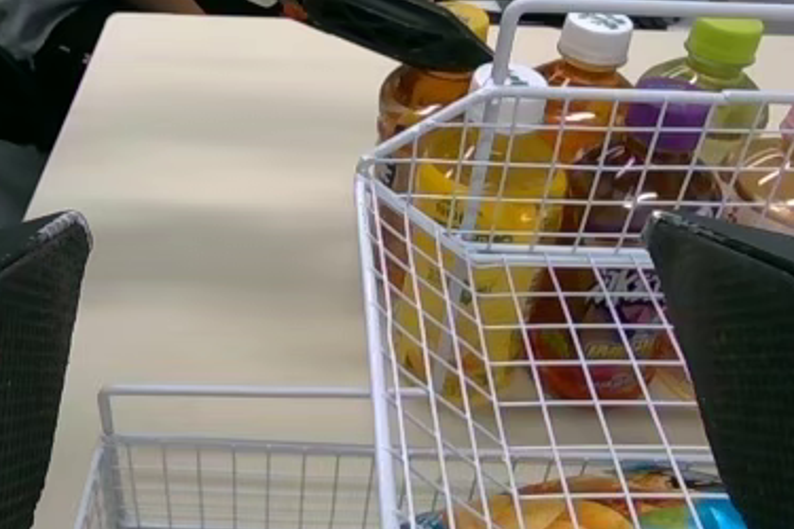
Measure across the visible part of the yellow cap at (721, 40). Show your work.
Actual size ≈ 3.1 cm
Endpoints: (689, 39), (759, 43)
Size in the image = √((759 - 689)² + (43 - 39)²) = 70 px
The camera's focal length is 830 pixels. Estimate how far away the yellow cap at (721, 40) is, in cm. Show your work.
Depth = focal length · actual size / size in the image = 830 · 3.1 / 70 = 36.8 cm
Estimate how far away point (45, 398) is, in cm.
8.6
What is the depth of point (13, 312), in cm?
7.6
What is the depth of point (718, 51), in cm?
36.9
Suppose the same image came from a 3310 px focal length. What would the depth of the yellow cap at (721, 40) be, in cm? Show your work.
Depth = focal length · actual size / size in the image = 3310 · 3.1 / 70 = 146.6 cm
